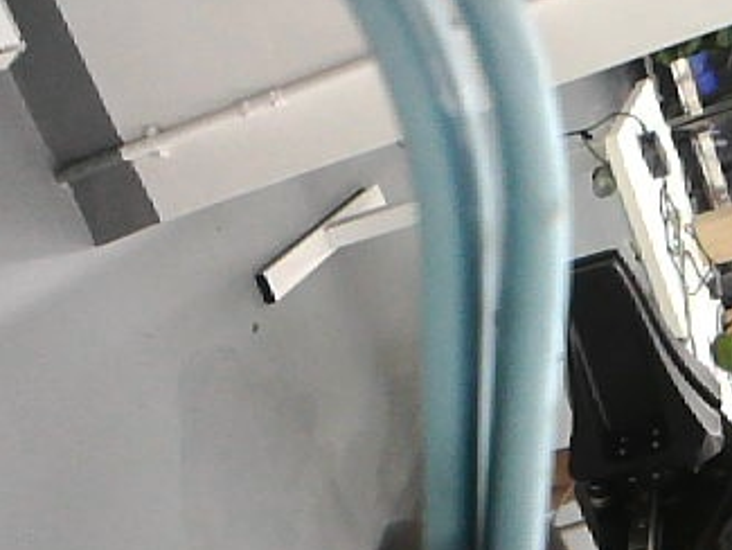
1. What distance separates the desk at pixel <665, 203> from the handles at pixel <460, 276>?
199.7 centimeters
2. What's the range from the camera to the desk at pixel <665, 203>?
199.8 centimeters
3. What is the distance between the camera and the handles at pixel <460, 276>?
8.1 centimeters
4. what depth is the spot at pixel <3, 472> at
145.5 centimeters
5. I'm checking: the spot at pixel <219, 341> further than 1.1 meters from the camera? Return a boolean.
true
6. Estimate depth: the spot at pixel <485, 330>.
8.0 centimeters
